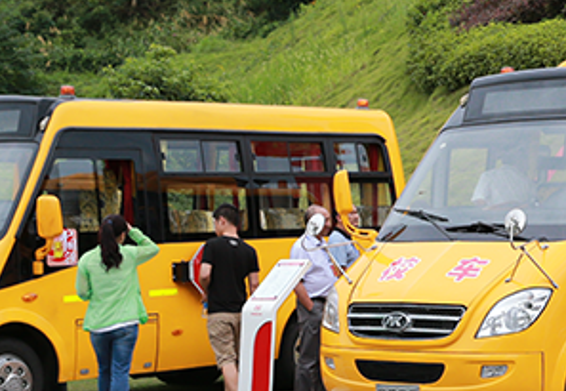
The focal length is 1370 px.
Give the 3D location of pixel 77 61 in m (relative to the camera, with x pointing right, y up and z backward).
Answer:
(-8.03, 5.21, -54.81)

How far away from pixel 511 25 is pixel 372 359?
15466 mm

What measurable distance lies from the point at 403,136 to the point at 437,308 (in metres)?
14.1

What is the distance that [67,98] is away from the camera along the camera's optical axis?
1397 centimetres

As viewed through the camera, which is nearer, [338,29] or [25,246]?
[25,246]

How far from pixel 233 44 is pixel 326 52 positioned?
12856mm

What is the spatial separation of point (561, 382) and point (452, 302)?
1.06m

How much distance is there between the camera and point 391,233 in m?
11.9

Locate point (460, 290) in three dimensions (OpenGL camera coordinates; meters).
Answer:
(1.39, -0.75, -10.74)

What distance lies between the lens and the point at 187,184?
574 inches

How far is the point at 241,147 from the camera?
15082mm

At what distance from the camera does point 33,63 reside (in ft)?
146

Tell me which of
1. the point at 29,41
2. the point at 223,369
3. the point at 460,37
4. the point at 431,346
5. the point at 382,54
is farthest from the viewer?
the point at 29,41

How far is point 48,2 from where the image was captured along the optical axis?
214 feet

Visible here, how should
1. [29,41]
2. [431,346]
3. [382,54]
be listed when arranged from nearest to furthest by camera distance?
[431,346]
[382,54]
[29,41]

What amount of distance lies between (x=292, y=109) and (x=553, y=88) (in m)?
4.29

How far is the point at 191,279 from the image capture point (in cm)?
1431

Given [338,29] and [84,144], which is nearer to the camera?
[84,144]

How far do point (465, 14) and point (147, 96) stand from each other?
7856mm

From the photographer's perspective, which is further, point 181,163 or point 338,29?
point 338,29

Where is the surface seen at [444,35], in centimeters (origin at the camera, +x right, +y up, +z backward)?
(320, 316, -2713)

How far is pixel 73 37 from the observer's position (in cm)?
5882

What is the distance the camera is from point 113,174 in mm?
14007
